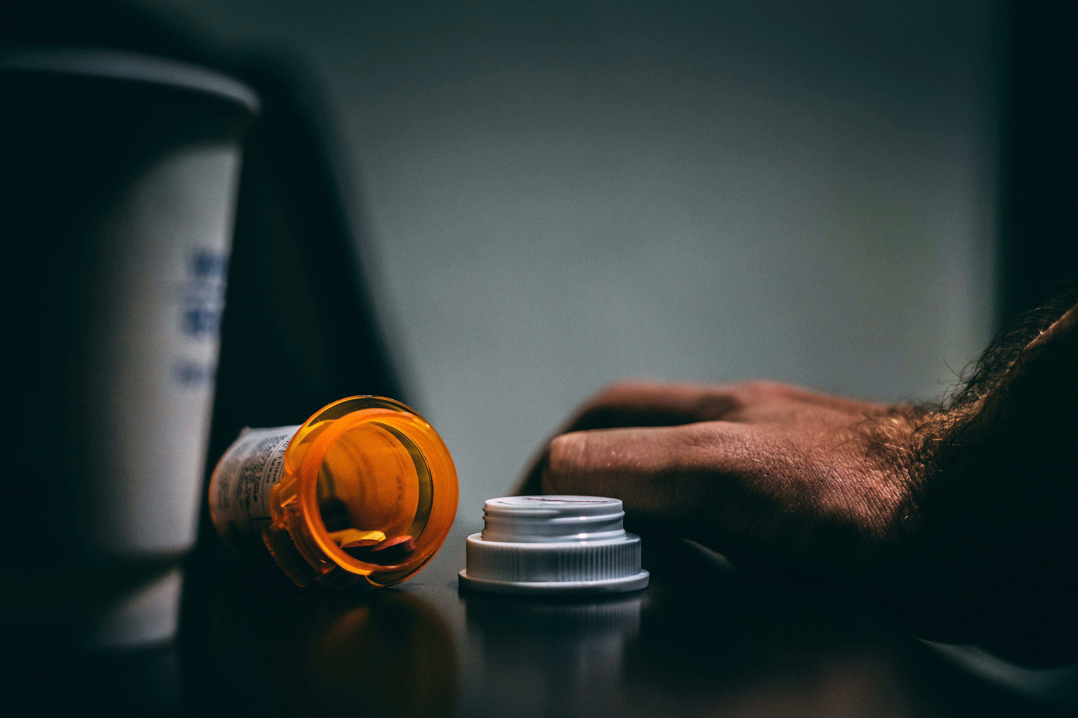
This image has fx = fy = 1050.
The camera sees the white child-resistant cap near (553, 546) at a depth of 20.4 centimetres.
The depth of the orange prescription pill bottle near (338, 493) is 22.7 centimetres.
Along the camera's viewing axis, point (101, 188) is 13.5 centimetres out.
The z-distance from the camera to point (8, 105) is 13.2 centimetres.
